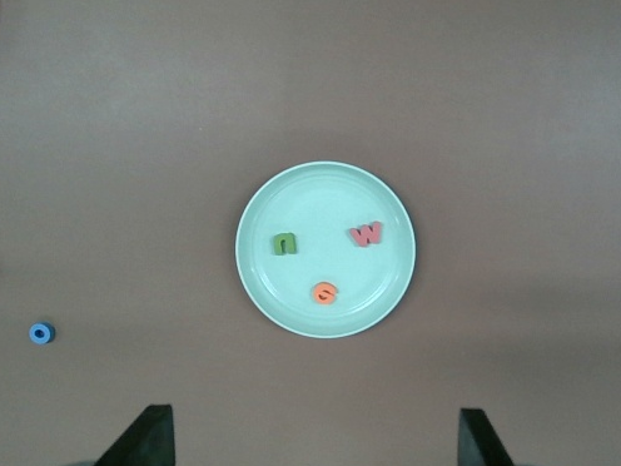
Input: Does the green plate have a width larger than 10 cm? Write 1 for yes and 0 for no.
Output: 1
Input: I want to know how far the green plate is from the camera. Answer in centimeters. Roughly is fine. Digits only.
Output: 54
